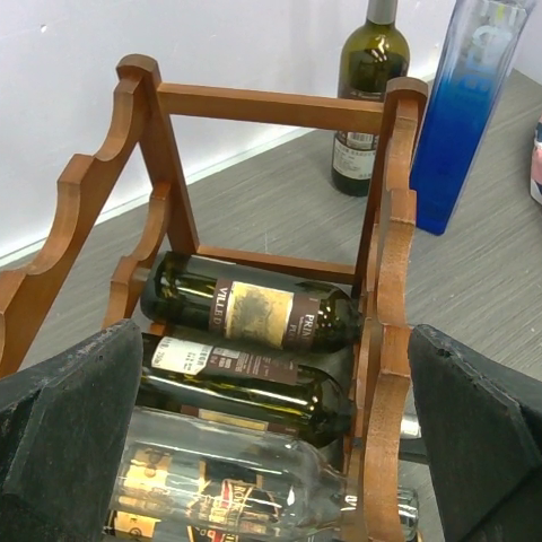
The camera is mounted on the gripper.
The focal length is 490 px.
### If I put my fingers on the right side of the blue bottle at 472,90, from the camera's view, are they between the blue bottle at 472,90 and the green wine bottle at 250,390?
no

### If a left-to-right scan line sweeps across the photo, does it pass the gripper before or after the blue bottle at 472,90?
before

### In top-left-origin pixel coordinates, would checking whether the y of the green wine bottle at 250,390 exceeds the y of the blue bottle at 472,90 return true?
yes

